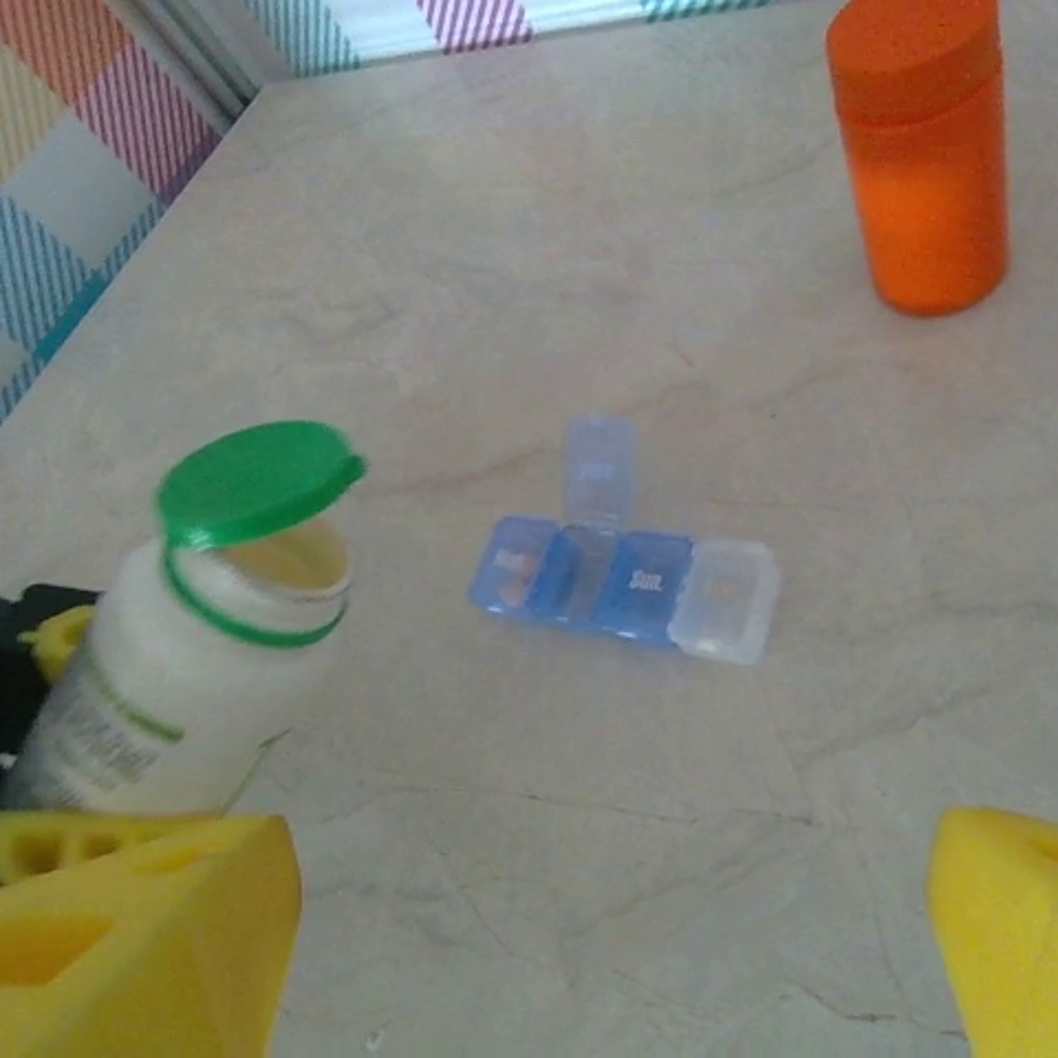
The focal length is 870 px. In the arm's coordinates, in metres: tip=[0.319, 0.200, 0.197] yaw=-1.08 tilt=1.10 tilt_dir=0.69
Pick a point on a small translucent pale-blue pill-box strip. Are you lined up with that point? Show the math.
Small translucent pale-blue pill-box strip: at (627, 578)
Where the gripper would land if it went straight down: (861, 1016)
Offset right in the picture ~ -0.054 m
Offset up in the picture ~ 0.138 m
Picture right, in the arm's axes = (cos(yaw), sin(yaw)) = (cos(-1.08), sin(-1.08)) = (0.471, -0.882)
Picture up, in the arm's axes = (-sin(yaw), cos(yaw)) = (0.882, 0.471)
Move = offset right * picture right + offset up * picture up = -0.054 * (0.471, -0.882) + 0.138 * (0.882, 0.471) = (0.096, 0.113) m
Goal = tip + move = (0.319, 0.200) + (0.096, 0.113) = (0.415, 0.313) m
Length of the move = sqrt(0.096**2 + 0.113**2) = 0.148 m
Lined up (within 0.02 m)? 0.148 >= 0.02, so no
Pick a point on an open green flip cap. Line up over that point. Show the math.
Open green flip cap: at (256, 483)
Where the gripper would land if it went straight down: (861, 1016)
Offset right in the picture ~ -0.078 m
Offset up in the picture ~ 0.081 m
Picture right, in the arm's axes = (cos(yaw), sin(yaw)) = (cos(-1.08), sin(-1.08)) = (0.471, -0.882)
Picture up, in the arm's axes = (-sin(yaw), cos(yaw)) = (0.882, 0.471)
Move = offset right * picture right + offset up * picture up = -0.078 * (0.471, -0.882) + 0.081 * (0.882, 0.471) = (0.035, 0.107) m
Goal = tip + move = (0.319, 0.200) + (0.035, 0.107) = (0.354, 0.307) m
Length of the move = sqrt(0.035**2 + 0.107**2) = 0.113 m
Lined up before moving (within 0.02 m)? 0.113 >= 0.02, so no
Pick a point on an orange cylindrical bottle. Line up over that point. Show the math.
Orange cylindrical bottle: at (918, 159)
Where the gripper would land if it went straight down: (861, 1016)
Offset right in the picture ~ 0.071 m
Offset up in the picture ~ 0.233 m
Picture right, in the arm's axes = (cos(yaw), sin(yaw)) = (cos(-1.08), sin(-1.08)) = (0.471, -0.882)
Picture up, in the arm's axes = (-sin(yaw), cos(yaw)) = (0.882, 0.471)
Move = offset right * picture right + offset up * picture up = 0.071 * (0.471, -0.882) + 0.233 * (0.882, 0.471) = (0.239, 0.047) m
Goal = tip + move = (0.319, 0.200) + (0.239, 0.047) = (0.558, 0.247) m
Length of the move = sqrt(0.239**2 + 0.047**2) = 0.244 m
Lined up before moving (within 0.02 m)? 0.244 >= 0.02, so no
